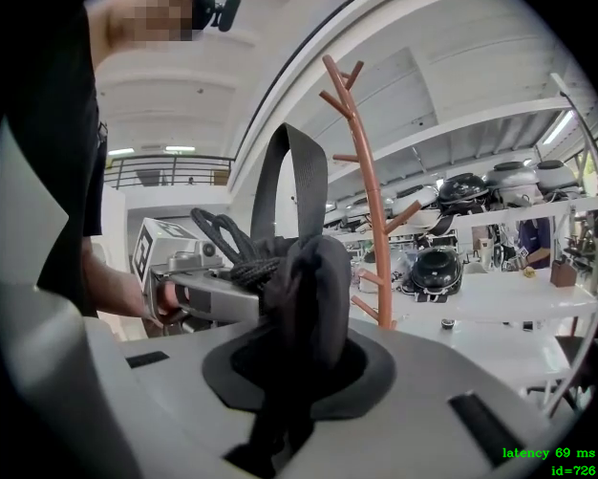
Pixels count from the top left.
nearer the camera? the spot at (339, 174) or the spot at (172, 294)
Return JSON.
{"result": "spot at (172, 294)"}
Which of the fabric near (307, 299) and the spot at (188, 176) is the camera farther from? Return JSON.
{"result": "spot at (188, 176)"}
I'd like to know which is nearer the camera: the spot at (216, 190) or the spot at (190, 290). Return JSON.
{"result": "spot at (190, 290)"}
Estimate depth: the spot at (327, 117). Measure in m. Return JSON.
{"result_m": 1.526}
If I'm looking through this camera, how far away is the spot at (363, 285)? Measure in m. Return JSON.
{"result_m": 0.943}
